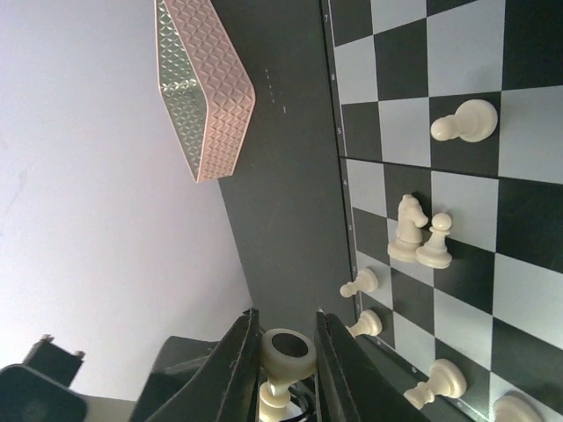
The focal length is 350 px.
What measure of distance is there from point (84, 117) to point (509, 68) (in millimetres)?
576

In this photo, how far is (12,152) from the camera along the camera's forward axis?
0.501 meters

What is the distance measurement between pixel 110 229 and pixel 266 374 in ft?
1.791

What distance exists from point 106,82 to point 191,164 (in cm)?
22.2

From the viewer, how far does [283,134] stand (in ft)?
1.025

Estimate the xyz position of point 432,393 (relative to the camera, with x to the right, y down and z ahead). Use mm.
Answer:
(80, 94, 176)

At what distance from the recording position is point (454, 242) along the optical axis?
0.159 meters

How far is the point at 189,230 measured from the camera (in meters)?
0.610

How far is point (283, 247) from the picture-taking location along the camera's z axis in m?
0.391

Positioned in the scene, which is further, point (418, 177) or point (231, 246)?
point (231, 246)

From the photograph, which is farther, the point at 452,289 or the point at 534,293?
the point at 452,289

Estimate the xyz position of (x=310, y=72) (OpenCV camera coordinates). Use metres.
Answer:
(0.023, -0.101, 0.247)

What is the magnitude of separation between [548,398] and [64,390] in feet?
0.681

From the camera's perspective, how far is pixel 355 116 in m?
0.195

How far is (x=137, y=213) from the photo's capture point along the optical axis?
574 millimetres

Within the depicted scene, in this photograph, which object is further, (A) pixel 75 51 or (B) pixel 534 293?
(A) pixel 75 51

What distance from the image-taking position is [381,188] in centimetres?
19.4

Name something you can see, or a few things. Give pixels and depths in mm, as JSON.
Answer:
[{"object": "square pinkish tin", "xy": [209, 98], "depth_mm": 319}]
